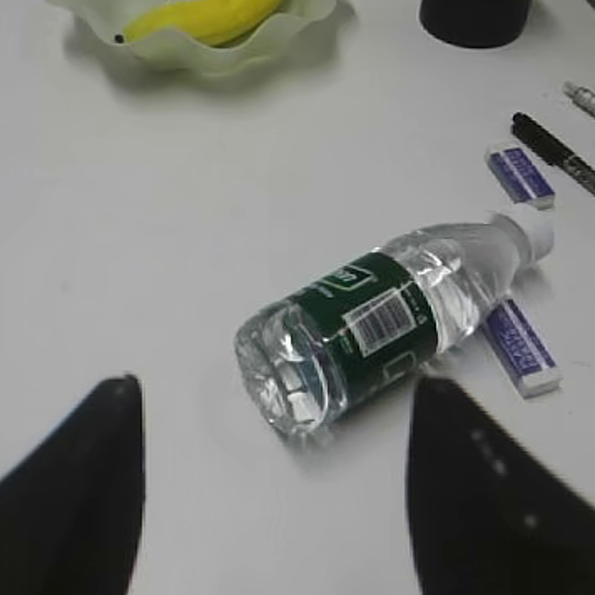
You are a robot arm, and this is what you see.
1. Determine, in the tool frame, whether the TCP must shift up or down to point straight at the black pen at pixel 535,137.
Down.
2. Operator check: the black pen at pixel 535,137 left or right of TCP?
Right.
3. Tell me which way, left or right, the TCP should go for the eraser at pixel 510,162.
Right.
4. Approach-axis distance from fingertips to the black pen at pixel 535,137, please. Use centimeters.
40.2 cm.
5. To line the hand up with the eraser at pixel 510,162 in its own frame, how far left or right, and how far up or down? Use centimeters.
Right 14.9 cm and down 7.6 cm.
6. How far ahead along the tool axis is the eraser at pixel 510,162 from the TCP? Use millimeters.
375 mm.
